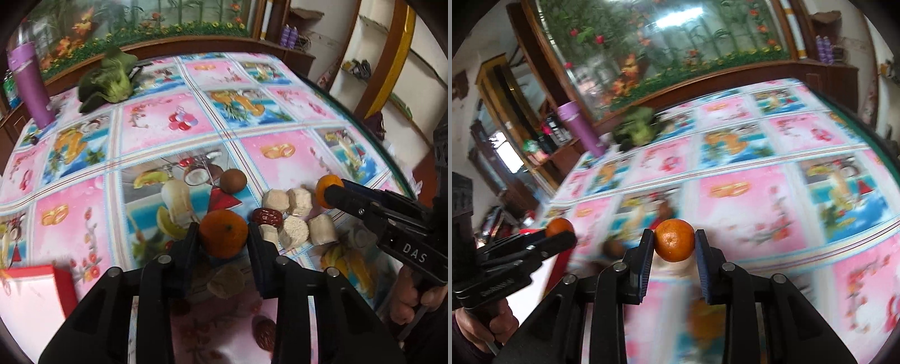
How much more depth does point (x=262, y=190) have than point (x=98, y=247)?
=> Point (x=262, y=190) is 5.4 cm farther back.
Depth reading at point (x=317, y=185)?
=> Approximately 14.5 cm.
What distance separates point (x=211, y=217) from the camera?
=> That's 10.8 cm.
How far apart are point (x=317, y=185) and point (x=203, y=144) in real space, point to point?
=> Estimated: 13.4 cm.
Estimate the true distance between point (x=211, y=217) and point (x=136, y=174).
=> I get 10.8 cm.
Can you estimate how far point (x=170, y=152) is from point (x=262, y=190)?
=> It's about 11.0 cm.
What is the depth value of point (x=203, y=144)?
=> 20.0 cm or so.
Please tell me the depth of point (x=170, y=152) as seen from the camera.
=> Its depth is about 18.8 cm.
